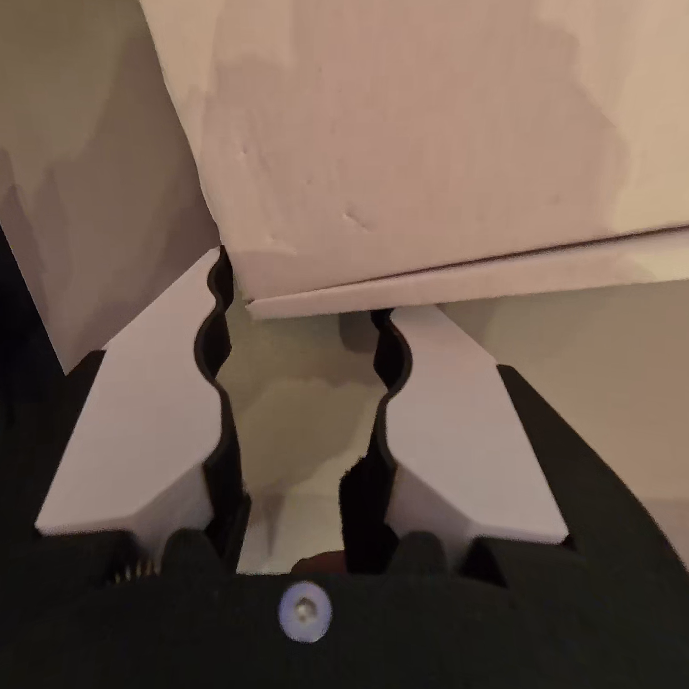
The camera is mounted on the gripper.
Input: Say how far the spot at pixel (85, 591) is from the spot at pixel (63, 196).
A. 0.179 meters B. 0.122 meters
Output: A.
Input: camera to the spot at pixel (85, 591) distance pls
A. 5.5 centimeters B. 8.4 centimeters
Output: A.
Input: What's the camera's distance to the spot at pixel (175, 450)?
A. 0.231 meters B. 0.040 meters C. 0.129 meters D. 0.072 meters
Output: D.
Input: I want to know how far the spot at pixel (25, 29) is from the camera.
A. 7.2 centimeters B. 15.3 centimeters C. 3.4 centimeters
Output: B.
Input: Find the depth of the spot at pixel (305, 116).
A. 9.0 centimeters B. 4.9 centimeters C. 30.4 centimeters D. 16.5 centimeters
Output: A.
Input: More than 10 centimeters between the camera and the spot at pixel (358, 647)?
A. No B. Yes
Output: A.
